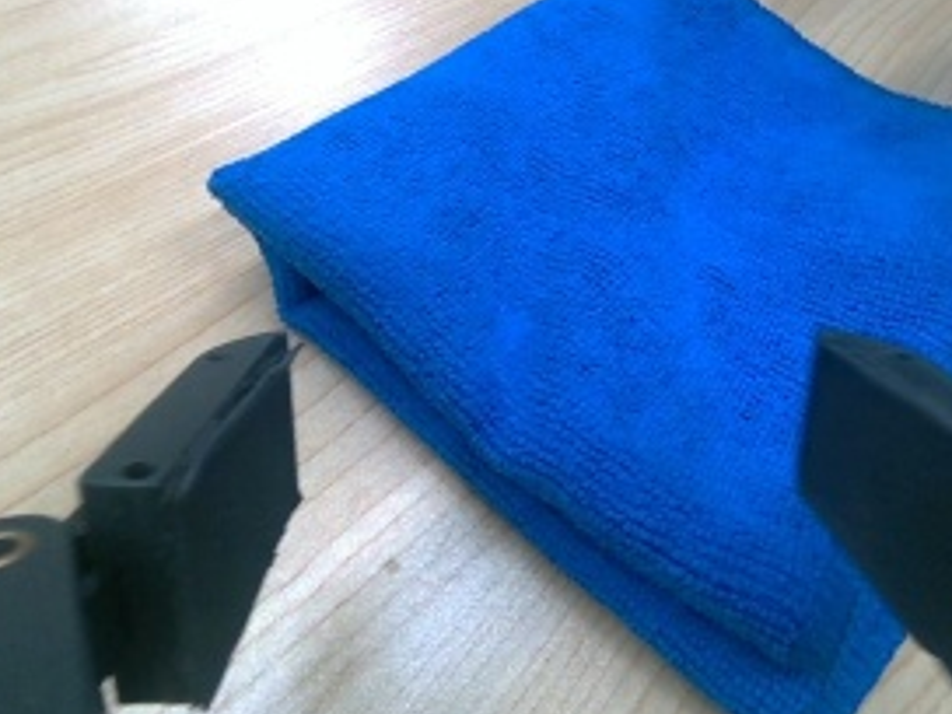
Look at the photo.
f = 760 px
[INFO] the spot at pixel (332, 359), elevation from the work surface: 0 mm
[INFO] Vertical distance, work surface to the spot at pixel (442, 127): 24 mm
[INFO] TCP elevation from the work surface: 38 mm
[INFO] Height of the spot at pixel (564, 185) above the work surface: 20 mm
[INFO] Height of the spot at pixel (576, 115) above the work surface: 21 mm
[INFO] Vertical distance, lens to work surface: 136 mm
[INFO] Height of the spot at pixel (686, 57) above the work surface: 21 mm
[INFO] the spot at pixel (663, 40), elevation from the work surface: 24 mm
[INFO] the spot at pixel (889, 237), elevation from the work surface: 17 mm
